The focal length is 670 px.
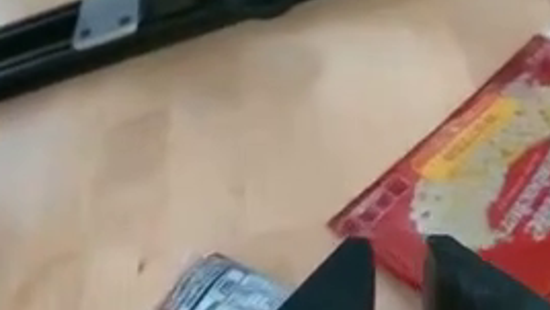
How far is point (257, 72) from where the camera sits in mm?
436

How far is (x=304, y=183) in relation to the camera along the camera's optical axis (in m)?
0.36

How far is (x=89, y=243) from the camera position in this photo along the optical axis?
0.39m

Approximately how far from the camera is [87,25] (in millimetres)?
501

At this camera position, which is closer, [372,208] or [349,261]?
[349,261]

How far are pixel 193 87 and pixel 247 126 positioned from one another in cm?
6.3

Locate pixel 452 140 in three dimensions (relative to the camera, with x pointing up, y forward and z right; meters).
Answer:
(0.007, 0.319, 0.087)

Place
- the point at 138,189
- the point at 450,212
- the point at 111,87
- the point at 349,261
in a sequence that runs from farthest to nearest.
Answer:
1. the point at 111,87
2. the point at 138,189
3. the point at 450,212
4. the point at 349,261

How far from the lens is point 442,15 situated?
1.352ft

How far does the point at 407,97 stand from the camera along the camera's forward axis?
375 mm

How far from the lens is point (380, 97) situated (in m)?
0.38

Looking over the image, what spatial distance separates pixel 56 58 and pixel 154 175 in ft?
0.49

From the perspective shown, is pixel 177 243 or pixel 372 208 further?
pixel 177 243

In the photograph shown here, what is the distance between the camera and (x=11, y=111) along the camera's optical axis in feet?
1.65

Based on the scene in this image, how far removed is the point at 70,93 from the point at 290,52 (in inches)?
6.58

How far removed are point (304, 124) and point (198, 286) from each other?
119 millimetres

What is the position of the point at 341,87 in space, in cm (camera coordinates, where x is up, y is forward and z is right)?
(4.1, 40.0, 4.1)

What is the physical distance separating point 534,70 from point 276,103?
15.4 centimetres

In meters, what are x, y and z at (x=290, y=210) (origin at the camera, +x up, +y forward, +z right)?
(-0.029, 0.349, 0.009)

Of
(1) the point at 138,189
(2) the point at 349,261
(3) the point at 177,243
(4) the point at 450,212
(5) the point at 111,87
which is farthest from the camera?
(5) the point at 111,87

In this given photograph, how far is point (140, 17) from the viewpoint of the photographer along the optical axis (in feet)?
1.59

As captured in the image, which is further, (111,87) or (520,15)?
(111,87)

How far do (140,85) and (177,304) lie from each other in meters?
0.20
